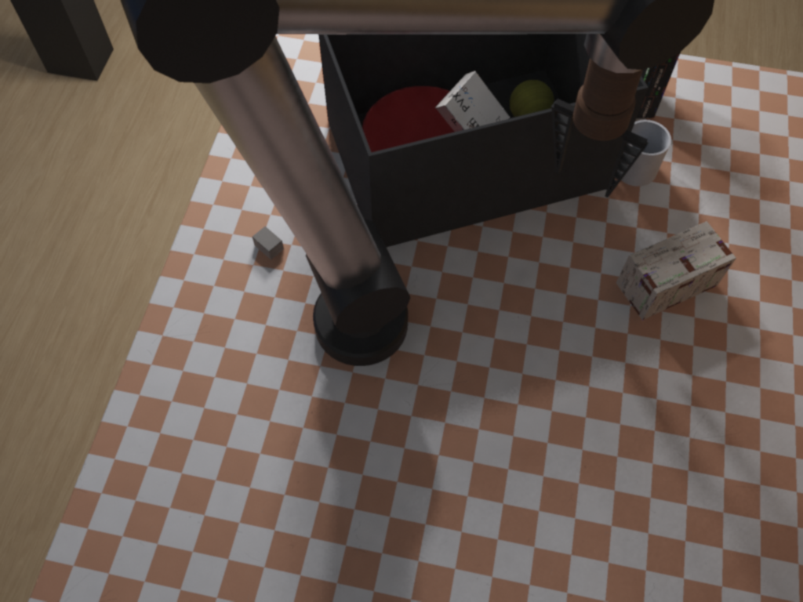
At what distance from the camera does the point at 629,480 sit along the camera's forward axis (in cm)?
104.5

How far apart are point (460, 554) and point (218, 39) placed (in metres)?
0.682

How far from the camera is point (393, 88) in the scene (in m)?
1.303

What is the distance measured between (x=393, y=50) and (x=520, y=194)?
0.953 ft

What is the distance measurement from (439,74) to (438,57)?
0.038 meters

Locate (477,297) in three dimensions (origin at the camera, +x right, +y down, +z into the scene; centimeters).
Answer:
(10.9, -0.5, 117.2)

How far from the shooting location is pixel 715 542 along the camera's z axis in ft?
3.309

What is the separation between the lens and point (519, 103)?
1273 mm

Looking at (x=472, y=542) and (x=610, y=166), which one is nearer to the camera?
(x=472, y=542)

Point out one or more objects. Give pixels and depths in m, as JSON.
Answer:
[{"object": "box", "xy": [674, 270], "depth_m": 1.105}]

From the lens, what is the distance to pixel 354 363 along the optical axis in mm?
1108

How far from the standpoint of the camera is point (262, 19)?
57.0 centimetres

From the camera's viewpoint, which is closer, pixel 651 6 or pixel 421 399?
pixel 651 6

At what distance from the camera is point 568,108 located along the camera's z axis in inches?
38.04

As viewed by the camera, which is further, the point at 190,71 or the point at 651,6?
the point at 651,6

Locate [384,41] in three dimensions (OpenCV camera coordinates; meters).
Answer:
(-0.025, -0.383, 1.212)

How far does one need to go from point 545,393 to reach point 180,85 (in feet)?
5.327

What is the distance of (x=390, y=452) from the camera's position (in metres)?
1.061
